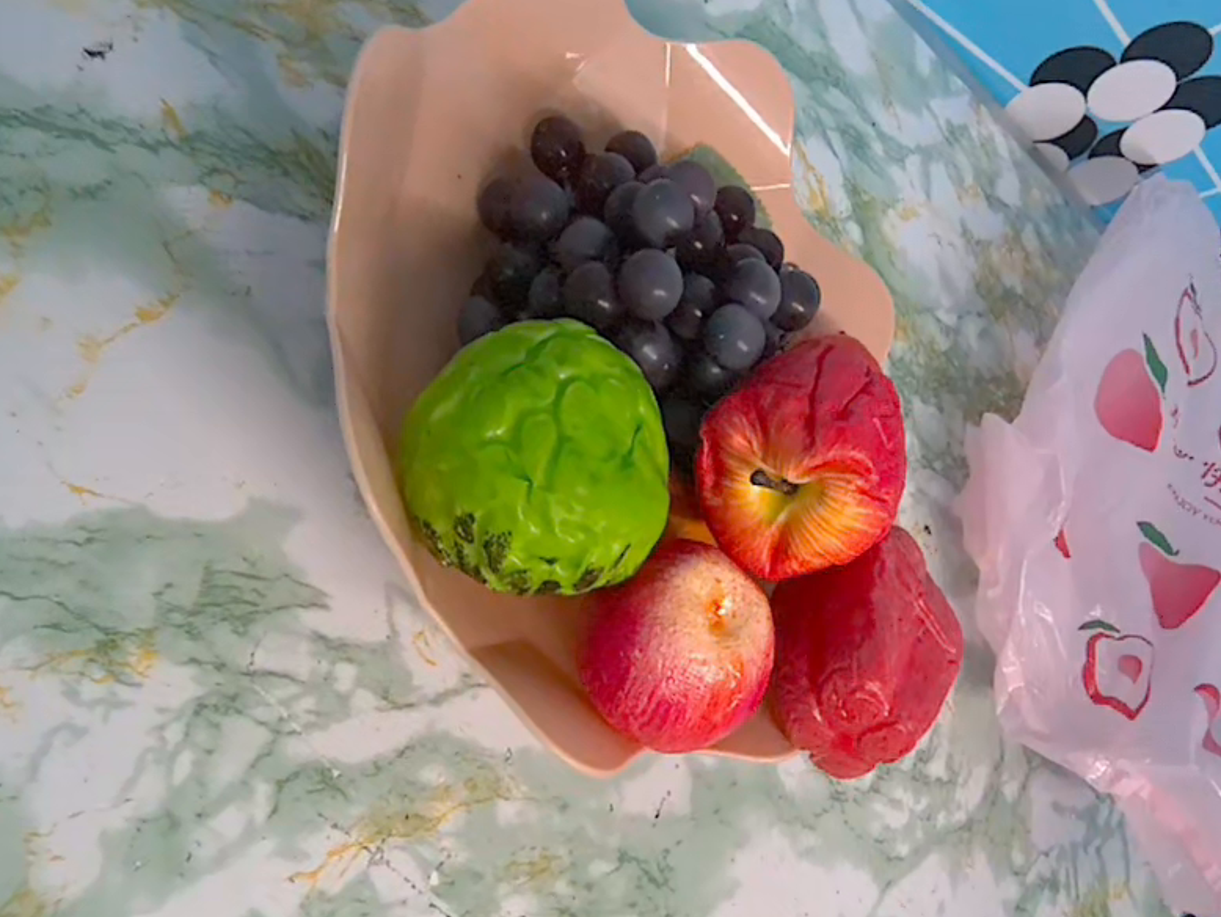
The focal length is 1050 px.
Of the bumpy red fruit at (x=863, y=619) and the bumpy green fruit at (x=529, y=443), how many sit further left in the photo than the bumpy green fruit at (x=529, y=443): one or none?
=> None
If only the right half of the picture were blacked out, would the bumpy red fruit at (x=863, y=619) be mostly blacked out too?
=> Yes
